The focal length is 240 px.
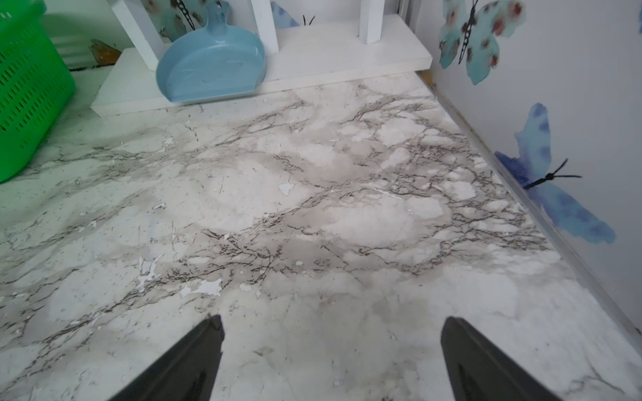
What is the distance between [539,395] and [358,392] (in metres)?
0.119

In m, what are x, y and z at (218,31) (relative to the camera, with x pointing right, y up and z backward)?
(-0.155, 0.239, -0.362)

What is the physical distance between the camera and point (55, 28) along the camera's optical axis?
0.382 meters

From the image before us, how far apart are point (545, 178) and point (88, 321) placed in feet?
1.461

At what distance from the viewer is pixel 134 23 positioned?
11.79 inches

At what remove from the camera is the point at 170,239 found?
21.9cm

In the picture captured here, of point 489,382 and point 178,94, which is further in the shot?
point 178,94

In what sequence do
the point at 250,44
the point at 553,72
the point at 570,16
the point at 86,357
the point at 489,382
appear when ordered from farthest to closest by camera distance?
the point at 250,44
the point at 553,72
the point at 570,16
the point at 86,357
the point at 489,382

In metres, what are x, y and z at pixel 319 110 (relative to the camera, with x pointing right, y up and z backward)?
(-0.001, 0.110, -0.309)

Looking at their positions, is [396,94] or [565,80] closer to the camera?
[565,80]

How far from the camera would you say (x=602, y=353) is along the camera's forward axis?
0.156 metres

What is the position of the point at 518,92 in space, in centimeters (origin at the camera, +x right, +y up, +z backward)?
(22.5, 11.5, -26.5)

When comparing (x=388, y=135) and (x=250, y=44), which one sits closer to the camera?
(x=388, y=135)

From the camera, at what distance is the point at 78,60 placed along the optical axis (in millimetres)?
420

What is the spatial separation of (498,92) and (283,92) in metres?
0.278

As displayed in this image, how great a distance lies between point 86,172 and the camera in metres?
0.270

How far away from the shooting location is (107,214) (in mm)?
238

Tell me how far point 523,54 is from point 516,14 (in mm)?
40

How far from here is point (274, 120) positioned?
303 mm

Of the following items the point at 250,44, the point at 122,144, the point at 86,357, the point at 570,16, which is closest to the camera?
the point at 86,357

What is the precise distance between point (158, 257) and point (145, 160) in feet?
0.411

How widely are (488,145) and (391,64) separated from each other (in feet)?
0.562

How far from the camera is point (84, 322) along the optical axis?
0.186m
